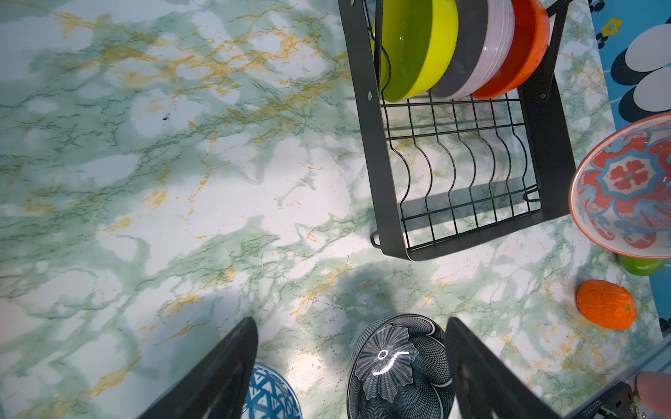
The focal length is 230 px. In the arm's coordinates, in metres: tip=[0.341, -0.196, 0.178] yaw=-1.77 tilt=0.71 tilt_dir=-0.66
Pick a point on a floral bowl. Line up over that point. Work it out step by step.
Floral bowl: pixel (620, 185)
Where the gripper would land: (290, 272)
Error right in the picture: about 0.303 m
Error up in the picture: about 0.083 m
Picture right, in the arm's axes = (cos(yaw), sin(yaw)) = (cos(-1.77), sin(-1.77)) = (-0.198, -0.980)
Picture up, in the arm's axes = (-sin(yaw), cos(yaw)) = (0.980, -0.198)
Move = error right * picture right + error up * picture up = 0.303 * (-0.198, -0.980) + 0.083 * (0.980, -0.198) = (0.021, -0.313) m
Target = tip + move = (0.341, -0.196) + (0.021, -0.313) = (0.362, -0.509) m
Distance to move = sqrt(0.021^2 + (-0.313)^2) = 0.314 m
Lined up already (within 0.02 m)? 0.314 >= 0.02, so no
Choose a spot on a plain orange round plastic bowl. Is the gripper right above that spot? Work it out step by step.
Plain orange round plastic bowl: pixel (532, 22)
Where the gripper would land: (290, 272)
Error right in the picture: about 0.224 m
Error up in the picture: about 0.245 m
Picture right, in the arm's axes = (cos(yaw), sin(yaw)) = (cos(-1.77), sin(-1.77)) = (-0.198, -0.980)
Picture up, in the arm's axes = (-sin(yaw), cos(yaw)) = (0.980, -0.198)
Move = error right * picture right + error up * picture up = 0.224 * (-0.198, -0.980) + 0.245 * (0.980, -0.198) = (0.196, -0.268) m
Target = tip + move = (0.341, -0.196) + (0.196, -0.268) = (0.537, -0.464) m
Distance to move = sqrt(0.196^2 + (-0.268)^2) = 0.332 m
Lined up (within 0.02 m)? 0.332 >= 0.02, so no
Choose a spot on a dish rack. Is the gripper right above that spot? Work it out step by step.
Dish rack: pixel (476, 159)
Where the gripper would land: (290, 272)
Error right in the picture: about 0.264 m
Error up in the picture: about 0.142 m
Picture right, in the arm's axes = (cos(yaw), sin(yaw)) = (cos(-1.77), sin(-1.77)) = (-0.198, -0.980)
Picture up, in the arm's axes = (-sin(yaw), cos(yaw)) = (0.980, -0.198)
Move = error right * picture right + error up * picture up = 0.264 * (-0.198, -0.980) + 0.142 * (0.980, -0.198) = (0.087, -0.287) m
Target = tip + move = (0.341, -0.196) + (0.087, -0.287) = (0.428, -0.483) m
Distance to move = sqrt(0.087^2 + (-0.287)^2) = 0.300 m
Lined up (within 0.02 m)? 0.300 >= 0.02, so no
